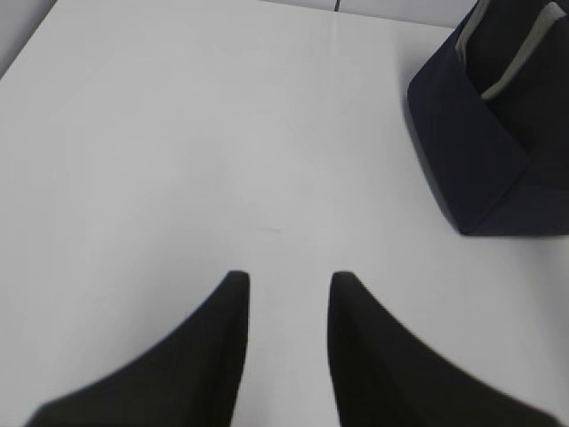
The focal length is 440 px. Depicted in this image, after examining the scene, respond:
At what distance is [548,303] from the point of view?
40.9 cm

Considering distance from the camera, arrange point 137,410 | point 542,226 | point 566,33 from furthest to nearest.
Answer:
point 542,226
point 566,33
point 137,410

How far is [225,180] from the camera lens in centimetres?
45.5

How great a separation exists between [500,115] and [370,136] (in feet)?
0.512

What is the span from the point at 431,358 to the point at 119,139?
45.2 cm

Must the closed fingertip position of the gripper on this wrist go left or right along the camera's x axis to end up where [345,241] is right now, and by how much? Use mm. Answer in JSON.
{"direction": "right", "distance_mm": 57}

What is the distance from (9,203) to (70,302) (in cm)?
12.2

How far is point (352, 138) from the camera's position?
0.518 metres

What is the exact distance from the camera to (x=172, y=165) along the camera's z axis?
459 millimetres

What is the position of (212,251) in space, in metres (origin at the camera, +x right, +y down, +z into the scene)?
(-0.066, 0.048, 0.402)

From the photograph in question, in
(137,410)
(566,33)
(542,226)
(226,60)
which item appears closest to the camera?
(137,410)

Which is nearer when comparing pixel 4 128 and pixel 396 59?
pixel 4 128

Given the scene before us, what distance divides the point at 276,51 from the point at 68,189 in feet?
1.092

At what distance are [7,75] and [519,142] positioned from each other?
546 millimetres

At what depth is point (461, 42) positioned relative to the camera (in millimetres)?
449

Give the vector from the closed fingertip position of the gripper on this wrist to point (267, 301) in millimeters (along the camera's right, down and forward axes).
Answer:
(-17, 57, 258)

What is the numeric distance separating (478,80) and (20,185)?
0.450 meters

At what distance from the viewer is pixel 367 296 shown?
10.2 cm

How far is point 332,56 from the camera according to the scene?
0.615 metres

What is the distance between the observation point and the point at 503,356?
14.69 inches

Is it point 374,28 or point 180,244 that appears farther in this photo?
point 374,28

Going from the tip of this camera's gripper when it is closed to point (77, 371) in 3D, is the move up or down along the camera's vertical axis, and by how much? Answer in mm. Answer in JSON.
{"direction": "down", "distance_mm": 96}

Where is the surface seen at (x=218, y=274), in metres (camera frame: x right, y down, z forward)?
(-0.059, 0.067, 0.388)

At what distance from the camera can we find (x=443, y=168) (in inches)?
18.43

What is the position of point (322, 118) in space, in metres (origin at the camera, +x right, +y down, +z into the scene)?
(0.046, -0.097, 0.533)

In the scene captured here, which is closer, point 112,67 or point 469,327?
point 469,327

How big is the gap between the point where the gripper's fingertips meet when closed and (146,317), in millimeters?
271
